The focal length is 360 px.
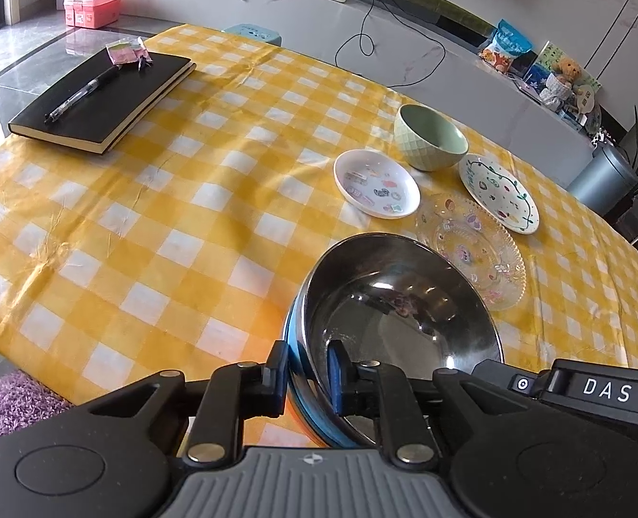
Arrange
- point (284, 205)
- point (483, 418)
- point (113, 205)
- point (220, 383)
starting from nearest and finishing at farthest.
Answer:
1. point (483, 418)
2. point (220, 383)
3. point (113, 205)
4. point (284, 205)

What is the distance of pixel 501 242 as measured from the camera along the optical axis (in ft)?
1.294

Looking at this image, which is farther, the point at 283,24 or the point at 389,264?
the point at 283,24

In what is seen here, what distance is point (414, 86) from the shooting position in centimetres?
148.0

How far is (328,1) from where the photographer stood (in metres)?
1.258

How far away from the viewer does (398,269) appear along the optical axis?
0.688ft

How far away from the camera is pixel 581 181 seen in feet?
4.697

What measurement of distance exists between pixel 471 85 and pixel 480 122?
196mm

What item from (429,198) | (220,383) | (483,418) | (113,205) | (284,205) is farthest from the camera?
(429,198)

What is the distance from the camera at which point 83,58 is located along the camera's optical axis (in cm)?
109.8

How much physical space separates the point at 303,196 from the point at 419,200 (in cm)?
12.8

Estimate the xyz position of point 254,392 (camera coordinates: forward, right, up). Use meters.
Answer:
(0.097, -0.018, -0.038)

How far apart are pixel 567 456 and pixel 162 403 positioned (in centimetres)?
9.0

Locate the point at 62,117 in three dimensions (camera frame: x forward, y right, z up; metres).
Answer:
(0.285, -0.273, 0.154)

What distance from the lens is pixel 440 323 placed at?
0.209m

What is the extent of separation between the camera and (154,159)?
319mm

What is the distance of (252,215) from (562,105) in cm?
185.9

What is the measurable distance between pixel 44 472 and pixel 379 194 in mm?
374

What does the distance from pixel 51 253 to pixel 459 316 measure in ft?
1.011

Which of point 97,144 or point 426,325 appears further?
point 97,144

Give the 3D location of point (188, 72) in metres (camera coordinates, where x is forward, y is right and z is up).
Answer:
(0.420, -0.178, 0.259)

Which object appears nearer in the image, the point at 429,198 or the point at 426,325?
the point at 426,325

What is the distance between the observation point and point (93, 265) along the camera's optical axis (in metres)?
0.239
